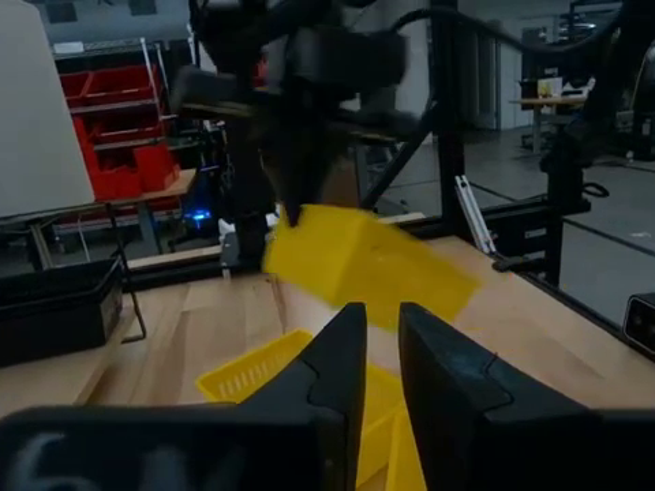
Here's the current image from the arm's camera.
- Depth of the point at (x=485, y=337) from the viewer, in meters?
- Roughly 0.472 m.
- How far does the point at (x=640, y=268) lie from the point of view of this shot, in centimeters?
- Roughly 224.2 cm.
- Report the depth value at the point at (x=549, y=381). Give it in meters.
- Roughly 0.391 m.
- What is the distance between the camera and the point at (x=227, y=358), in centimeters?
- Roughly 50.6 cm.
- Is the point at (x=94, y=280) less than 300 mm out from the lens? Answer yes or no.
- No.
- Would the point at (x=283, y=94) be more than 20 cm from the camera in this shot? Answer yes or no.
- Yes.
